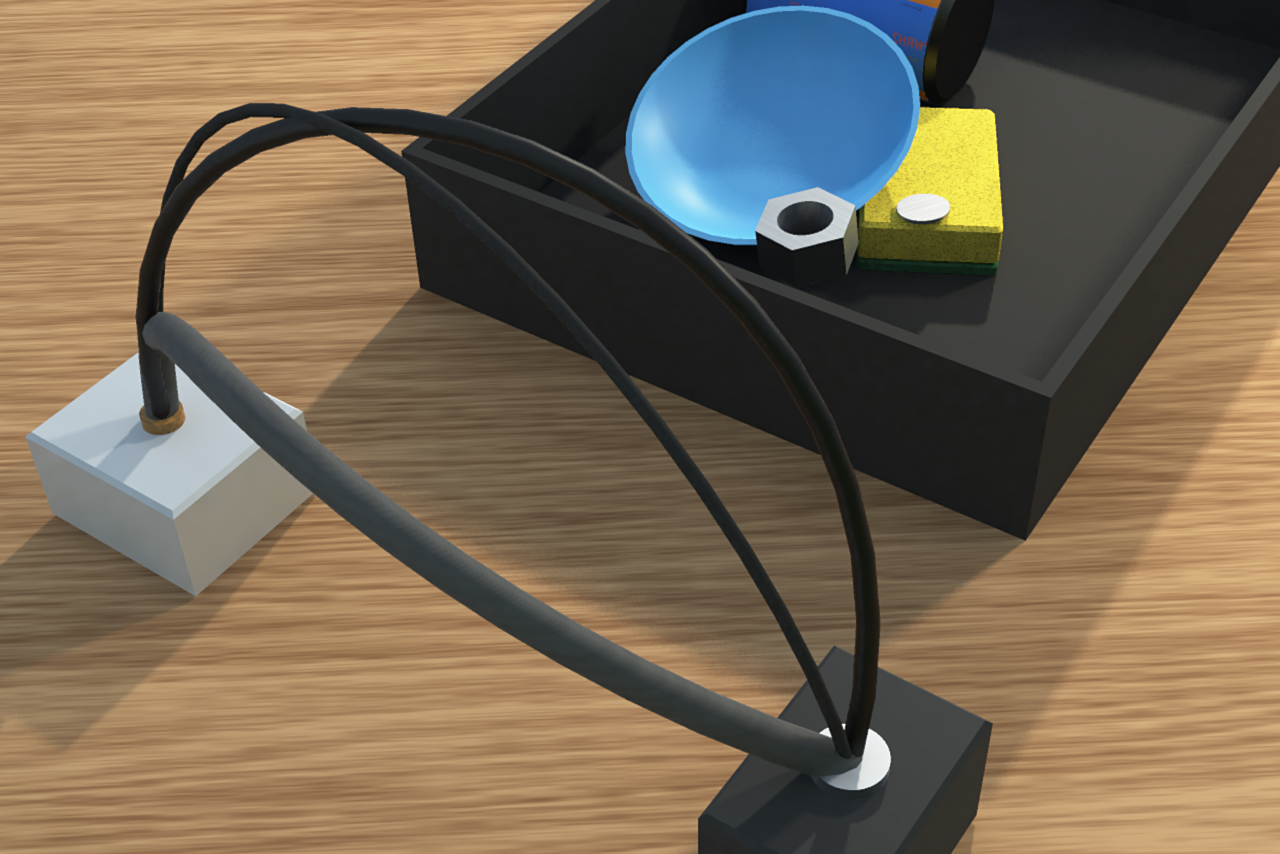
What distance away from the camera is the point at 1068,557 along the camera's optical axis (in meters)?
0.692

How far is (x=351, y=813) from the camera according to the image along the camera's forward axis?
61.4 cm

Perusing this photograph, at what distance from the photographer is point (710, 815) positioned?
546 mm

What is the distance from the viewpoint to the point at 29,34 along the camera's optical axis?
39.21 inches

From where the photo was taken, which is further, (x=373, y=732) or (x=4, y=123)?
(x=4, y=123)

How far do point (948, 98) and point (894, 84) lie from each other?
0.285 feet

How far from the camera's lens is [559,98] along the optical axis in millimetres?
853

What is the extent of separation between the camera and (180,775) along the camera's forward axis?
627mm

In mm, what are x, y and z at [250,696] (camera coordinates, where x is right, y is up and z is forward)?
(-141, -98, 652)

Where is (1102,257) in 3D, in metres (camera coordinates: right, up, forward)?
(0.212, 0.078, 0.822)

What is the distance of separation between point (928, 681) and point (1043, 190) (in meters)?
0.308

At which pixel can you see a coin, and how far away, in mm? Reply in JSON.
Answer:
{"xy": [923, 209], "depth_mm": 801}

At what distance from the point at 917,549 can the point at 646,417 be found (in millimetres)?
248

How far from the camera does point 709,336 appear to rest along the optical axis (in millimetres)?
731

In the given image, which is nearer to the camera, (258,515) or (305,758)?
(305,758)

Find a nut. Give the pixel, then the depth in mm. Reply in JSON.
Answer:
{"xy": [807, 237], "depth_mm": 756}

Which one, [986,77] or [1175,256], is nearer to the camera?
[1175,256]

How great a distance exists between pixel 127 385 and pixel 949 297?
1.168 feet

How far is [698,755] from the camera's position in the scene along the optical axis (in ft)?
2.060
